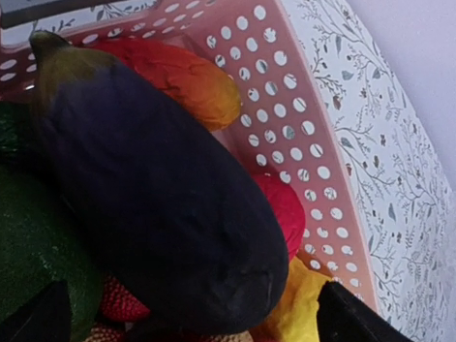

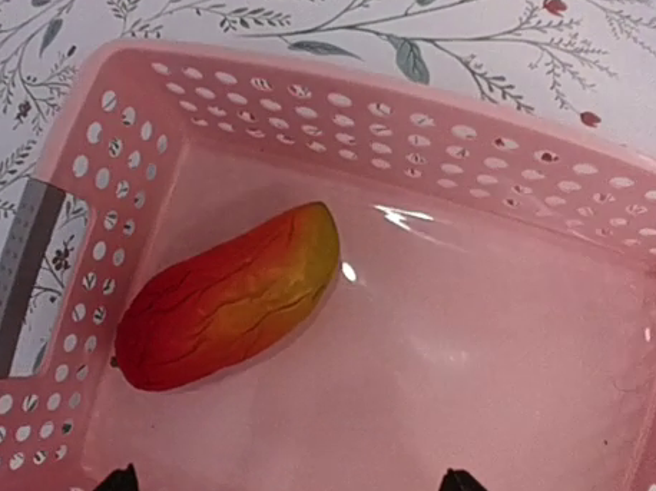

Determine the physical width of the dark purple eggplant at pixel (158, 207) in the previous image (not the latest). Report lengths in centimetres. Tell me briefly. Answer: Probably around 5.8 cm.
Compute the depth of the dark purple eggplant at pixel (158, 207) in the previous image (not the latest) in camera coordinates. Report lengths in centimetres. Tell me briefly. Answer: 10.3 cm or so.
